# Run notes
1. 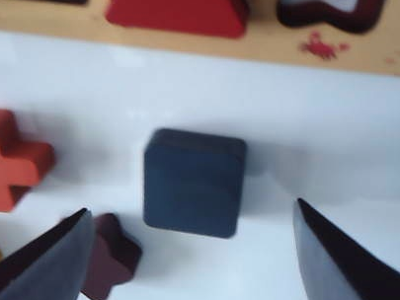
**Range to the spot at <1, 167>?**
~15.5 centimetres

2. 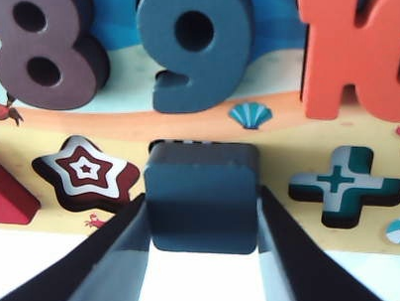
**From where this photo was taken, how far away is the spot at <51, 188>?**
~16.2 centimetres

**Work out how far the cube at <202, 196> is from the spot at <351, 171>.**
~5.4 centimetres

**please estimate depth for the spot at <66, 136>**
~14.5 centimetres

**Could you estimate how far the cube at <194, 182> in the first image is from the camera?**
~14.5 centimetres

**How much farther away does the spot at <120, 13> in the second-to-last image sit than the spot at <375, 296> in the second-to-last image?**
~4.3 centimetres

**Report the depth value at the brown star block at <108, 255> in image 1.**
~16.6 centimetres

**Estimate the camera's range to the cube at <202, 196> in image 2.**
~12.4 centimetres

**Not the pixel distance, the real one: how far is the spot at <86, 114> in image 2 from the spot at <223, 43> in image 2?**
~5.2 centimetres

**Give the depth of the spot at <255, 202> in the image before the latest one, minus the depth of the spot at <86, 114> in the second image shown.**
2.3 centimetres

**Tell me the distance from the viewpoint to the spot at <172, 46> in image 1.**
~12.9 centimetres

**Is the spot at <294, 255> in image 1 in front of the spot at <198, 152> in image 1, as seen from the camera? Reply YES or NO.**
NO

